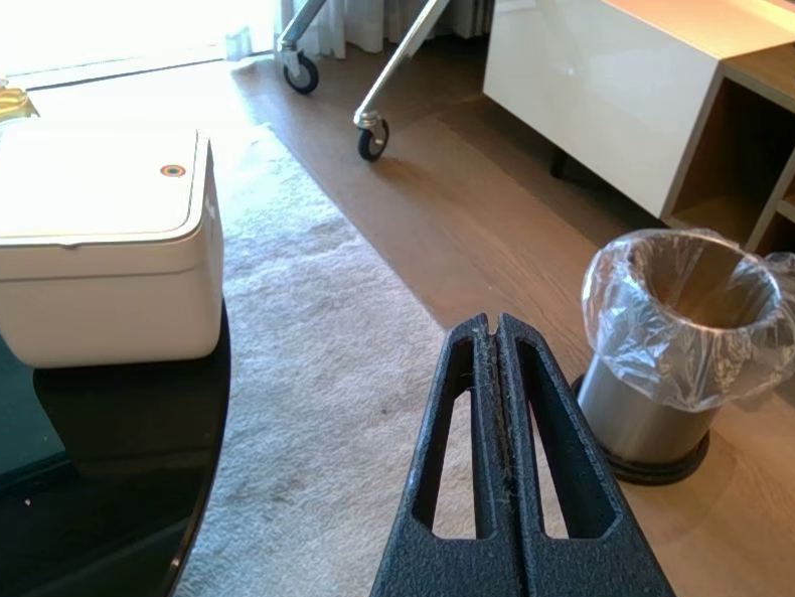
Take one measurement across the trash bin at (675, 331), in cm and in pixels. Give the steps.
Actual size ~ 26.0 cm
Edges: (598, 253), (742, 398)
Size in the image = sqrt((742 - 598)**2 + (398 - 253)**2) = 204 px
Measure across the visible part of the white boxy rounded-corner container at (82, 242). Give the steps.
Actual size ~ 16.6 cm
Edges: (82, 127), (82, 364)
Size in the image = 364 - 127 = 237 px
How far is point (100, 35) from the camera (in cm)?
188.5
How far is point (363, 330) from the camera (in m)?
1.170
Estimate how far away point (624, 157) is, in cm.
131.4
